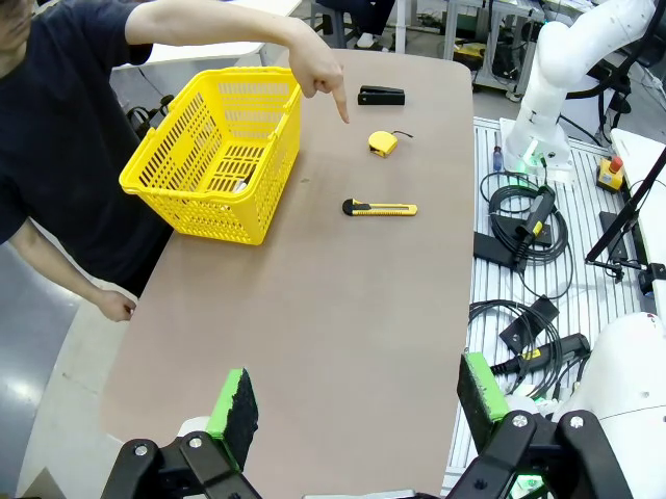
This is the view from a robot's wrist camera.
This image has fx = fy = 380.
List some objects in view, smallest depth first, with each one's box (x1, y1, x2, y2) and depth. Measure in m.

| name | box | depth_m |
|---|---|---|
| yellow utility knife | [342, 199, 417, 216] | 0.727 |
| yellow tape measure | [368, 131, 413, 158] | 0.801 |
| yellow plastic basket | [120, 68, 301, 244] | 0.821 |
| black stapler | [358, 85, 405, 105] | 0.891 |
| small blue bottle | [492, 146, 504, 172] | 0.962 |

